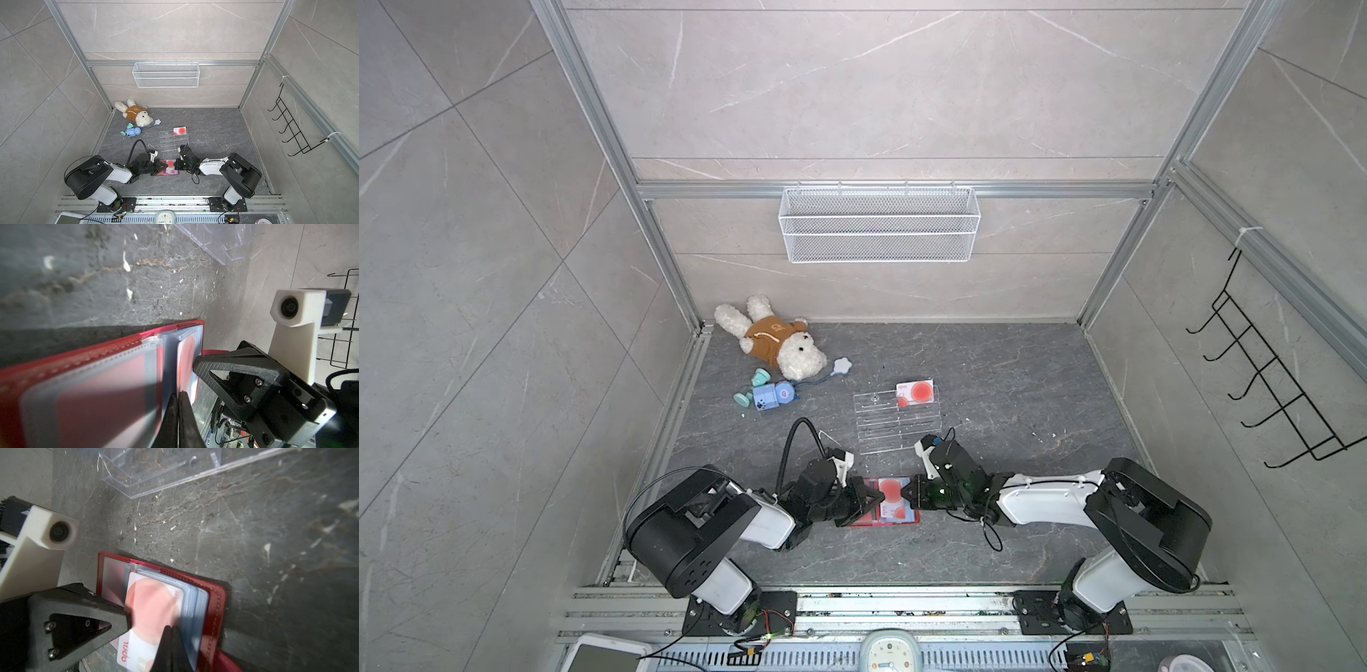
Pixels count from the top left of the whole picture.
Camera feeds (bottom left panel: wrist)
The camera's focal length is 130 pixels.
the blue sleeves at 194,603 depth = 8.6 centimeters
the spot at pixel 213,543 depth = 8.7 centimeters
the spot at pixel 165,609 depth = 9.9 centimeters
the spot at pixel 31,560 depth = 10.6 centimeters
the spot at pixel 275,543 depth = 6.7 centimeters
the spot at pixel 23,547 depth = 10.0 centimeters
